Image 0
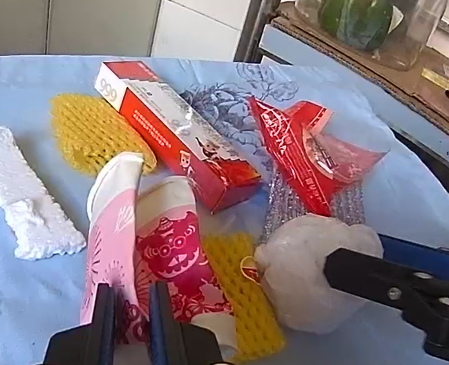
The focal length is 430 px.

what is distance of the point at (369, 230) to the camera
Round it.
21 centimeters
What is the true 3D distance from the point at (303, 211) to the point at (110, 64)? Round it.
17 centimeters
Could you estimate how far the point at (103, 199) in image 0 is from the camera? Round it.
15 centimeters
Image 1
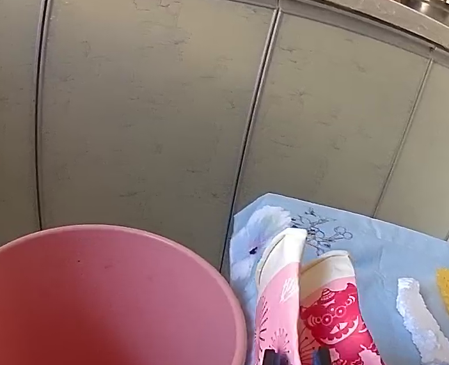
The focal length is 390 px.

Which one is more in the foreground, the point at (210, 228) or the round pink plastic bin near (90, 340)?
The round pink plastic bin near (90, 340)
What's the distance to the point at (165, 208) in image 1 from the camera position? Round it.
78 centimeters
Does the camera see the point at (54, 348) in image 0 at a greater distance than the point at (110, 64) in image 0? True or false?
False
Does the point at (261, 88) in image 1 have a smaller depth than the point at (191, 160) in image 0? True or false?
False
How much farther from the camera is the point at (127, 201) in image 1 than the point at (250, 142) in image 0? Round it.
40 centimeters
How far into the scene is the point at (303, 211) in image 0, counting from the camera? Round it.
28 centimeters
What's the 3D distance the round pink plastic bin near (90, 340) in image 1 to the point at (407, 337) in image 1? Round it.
30 centimeters
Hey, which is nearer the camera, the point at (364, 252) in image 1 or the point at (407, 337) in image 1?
The point at (407, 337) in image 1
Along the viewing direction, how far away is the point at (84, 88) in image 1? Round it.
63 centimeters
